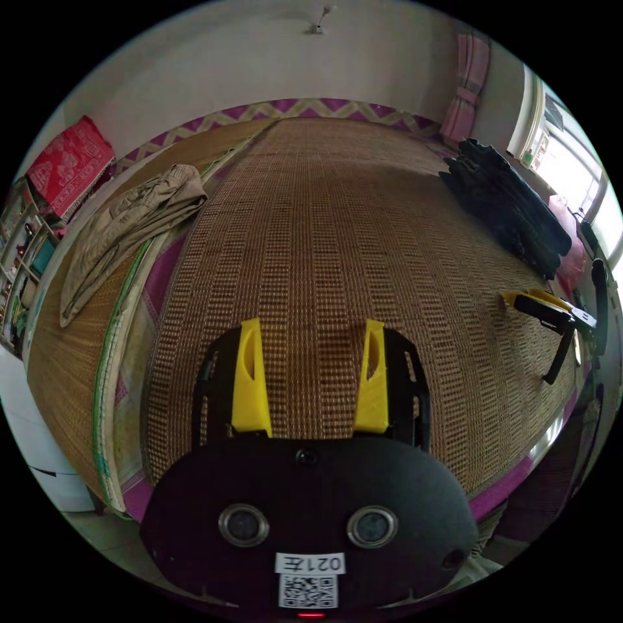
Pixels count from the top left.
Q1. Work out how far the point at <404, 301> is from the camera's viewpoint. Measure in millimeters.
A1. around 137mm

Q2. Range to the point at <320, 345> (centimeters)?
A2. around 11.9cm

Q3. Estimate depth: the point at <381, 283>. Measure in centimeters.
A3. around 14.3cm

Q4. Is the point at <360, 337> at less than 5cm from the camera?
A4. no

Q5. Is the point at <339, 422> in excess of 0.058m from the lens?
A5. yes

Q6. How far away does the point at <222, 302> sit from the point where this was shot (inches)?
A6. around 5.1in

